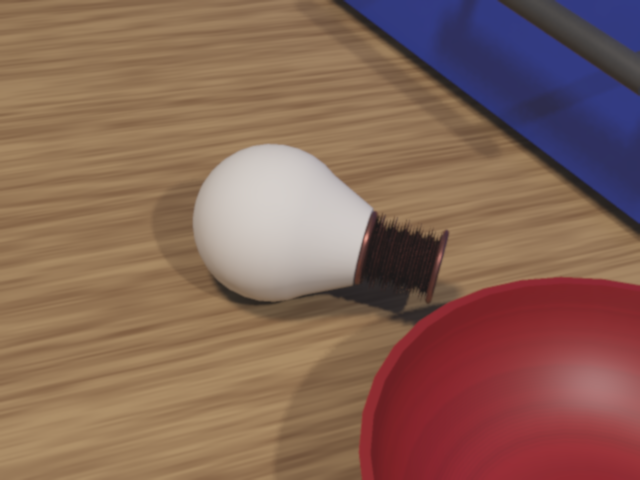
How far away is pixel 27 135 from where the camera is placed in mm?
435

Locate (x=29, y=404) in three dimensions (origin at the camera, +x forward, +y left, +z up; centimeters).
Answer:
(33.6, 8.6, -4.9)

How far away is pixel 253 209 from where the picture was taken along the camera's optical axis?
34.9cm

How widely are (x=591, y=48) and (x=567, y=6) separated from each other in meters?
0.054

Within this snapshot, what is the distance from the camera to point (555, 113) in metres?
0.446

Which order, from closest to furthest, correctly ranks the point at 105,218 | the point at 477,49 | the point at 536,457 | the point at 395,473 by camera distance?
the point at 395,473 < the point at 536,457 < the point at 105,218 < the point at 477,49

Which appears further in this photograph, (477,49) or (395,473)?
(477,49)

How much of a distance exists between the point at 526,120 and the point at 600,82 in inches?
1.73

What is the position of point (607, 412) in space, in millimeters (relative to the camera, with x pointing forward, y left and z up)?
(351, -89, -53)

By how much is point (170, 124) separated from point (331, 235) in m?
0.125

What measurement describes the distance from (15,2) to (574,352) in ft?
0.988

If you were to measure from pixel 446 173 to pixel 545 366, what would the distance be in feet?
0.402

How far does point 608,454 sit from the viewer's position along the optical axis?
0.345 m

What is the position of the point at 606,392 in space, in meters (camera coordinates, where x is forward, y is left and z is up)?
(0.352, -0.089, -0.047)

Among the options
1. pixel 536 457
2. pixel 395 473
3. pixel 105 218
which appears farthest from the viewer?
pixel 105 218

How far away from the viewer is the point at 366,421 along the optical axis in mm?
293

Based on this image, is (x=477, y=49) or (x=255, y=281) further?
(x=477, y=49)

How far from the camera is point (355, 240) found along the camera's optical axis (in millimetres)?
357

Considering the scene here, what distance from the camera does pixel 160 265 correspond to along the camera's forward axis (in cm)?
38.9

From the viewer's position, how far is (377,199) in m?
0.434

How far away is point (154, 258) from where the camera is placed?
0.391 meters

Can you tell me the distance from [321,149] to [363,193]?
31 millimetres
